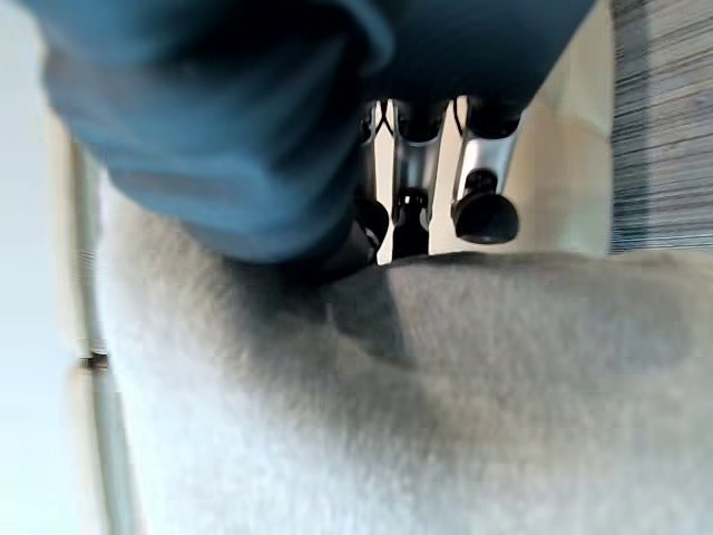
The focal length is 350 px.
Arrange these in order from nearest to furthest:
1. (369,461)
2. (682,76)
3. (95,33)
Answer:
(95,33) < (369,461) < (682,76)

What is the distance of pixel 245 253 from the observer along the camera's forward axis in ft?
0.23

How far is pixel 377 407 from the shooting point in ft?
0.22

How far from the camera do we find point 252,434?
0.216 feet

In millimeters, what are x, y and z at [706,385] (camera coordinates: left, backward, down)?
(-71, -67, 20)

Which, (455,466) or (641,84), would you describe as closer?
(455,466)

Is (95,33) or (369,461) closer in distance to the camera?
(95,33)

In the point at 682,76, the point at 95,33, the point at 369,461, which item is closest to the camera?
the point at 95,33

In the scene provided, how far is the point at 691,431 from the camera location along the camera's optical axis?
66mm

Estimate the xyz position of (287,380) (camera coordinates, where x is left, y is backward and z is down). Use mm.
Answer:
(10, -70, 19)

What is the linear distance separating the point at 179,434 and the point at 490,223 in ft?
0.39

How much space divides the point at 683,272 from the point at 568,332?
0.04 meters

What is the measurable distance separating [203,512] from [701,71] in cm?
69.9

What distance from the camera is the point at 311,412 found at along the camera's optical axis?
0.221 feet

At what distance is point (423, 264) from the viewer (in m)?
0.08

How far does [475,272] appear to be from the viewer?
0.08 metres

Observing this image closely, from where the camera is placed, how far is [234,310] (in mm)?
70

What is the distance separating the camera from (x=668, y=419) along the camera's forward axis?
0.219ft

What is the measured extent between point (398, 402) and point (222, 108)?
59 mm

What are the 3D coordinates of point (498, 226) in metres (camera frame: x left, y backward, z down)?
(-0.058, -0.129, -0.021)

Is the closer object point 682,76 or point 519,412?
point 519,412

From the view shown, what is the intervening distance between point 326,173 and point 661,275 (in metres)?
0.08

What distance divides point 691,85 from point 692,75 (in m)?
0.01
